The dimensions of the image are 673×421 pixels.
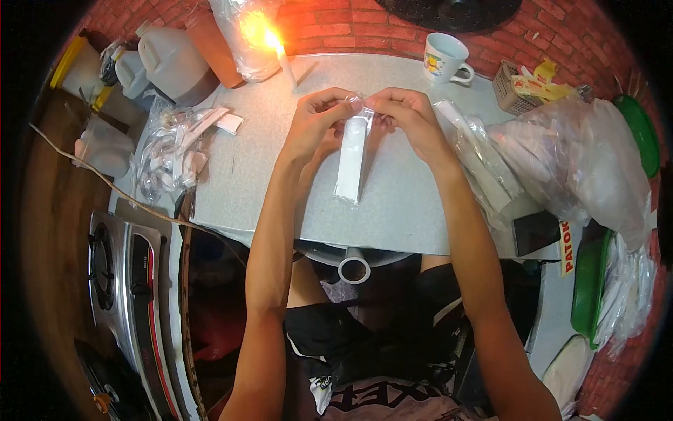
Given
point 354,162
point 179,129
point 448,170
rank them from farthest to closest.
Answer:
1. point 179,129
2. point 354,162
3. point 448,170

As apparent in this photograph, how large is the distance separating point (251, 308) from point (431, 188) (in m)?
0.36

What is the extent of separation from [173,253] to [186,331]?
0.595 feet

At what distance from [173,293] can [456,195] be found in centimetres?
57.4

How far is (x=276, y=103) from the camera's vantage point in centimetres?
39.1

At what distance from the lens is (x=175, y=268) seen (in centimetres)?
33.9

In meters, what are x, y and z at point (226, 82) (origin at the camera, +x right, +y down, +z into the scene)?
(-0.277, -0.310, 0.372)

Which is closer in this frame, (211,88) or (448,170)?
(448,170)

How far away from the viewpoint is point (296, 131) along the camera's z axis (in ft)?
0.89

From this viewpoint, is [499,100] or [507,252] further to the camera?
[499,100]

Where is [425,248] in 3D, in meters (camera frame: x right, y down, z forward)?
(0.131, 0.053, 0.335)

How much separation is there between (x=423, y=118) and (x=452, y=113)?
6.52 inches

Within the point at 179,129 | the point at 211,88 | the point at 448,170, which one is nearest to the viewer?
the point at 448,170

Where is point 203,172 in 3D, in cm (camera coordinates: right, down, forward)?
(-30.1, -9.1, 37.7)

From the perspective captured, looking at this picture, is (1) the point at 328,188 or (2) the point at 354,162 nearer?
(2) the point at 354,162

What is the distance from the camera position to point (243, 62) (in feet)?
1.08

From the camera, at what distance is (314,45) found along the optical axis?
38.5cm

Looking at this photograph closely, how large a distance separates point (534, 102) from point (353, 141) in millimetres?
414

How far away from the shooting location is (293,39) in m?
0.36

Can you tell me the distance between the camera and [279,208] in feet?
0.98

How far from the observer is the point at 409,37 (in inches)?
13.17

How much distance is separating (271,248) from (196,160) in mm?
266

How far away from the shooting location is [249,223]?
0.36m
